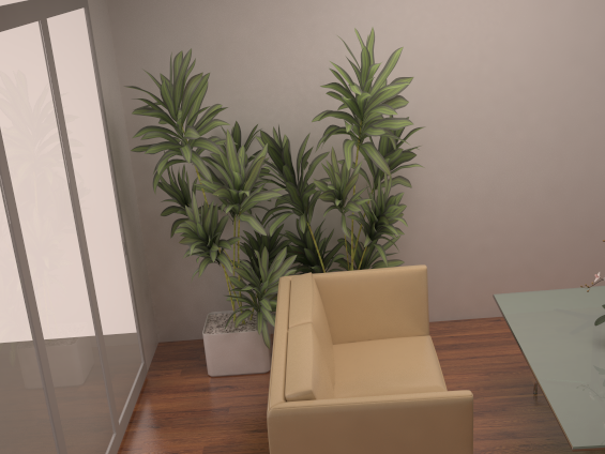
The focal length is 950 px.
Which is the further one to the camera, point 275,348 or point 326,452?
point 275,348

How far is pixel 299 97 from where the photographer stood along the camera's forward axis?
646 cm

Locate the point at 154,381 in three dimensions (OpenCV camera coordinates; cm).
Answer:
(-99, 103, 625)

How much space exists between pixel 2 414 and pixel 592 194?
176 inches

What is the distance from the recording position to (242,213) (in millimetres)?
5851

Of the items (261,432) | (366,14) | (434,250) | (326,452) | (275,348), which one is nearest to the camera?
(326,452)

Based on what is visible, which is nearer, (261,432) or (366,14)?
(261,432)

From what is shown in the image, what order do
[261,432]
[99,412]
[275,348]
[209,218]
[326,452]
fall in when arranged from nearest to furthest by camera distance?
[326,452]
[275,348]
[99,412]
[261,432]
[209,218]

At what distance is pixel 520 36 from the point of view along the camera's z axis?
20.9 feet

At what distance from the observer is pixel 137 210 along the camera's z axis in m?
6.64

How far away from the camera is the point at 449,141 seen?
6537 millimetres

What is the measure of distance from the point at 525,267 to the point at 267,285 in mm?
1925

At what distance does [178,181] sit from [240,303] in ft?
2.99

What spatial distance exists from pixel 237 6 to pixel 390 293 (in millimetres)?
2137

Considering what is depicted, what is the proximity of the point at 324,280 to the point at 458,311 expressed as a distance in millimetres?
1630

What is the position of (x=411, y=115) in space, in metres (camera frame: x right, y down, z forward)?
(0.71, -0.72, 6.49)

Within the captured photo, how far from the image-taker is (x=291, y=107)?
6.48m

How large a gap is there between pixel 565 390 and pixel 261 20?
3166 millimetres

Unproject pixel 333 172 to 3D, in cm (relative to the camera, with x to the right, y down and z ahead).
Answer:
(18, -31, 577)

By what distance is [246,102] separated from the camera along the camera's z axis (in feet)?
21.2

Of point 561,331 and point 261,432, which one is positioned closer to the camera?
point 561,331

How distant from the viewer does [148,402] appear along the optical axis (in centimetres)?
595

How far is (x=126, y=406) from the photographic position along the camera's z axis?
18.5 feet
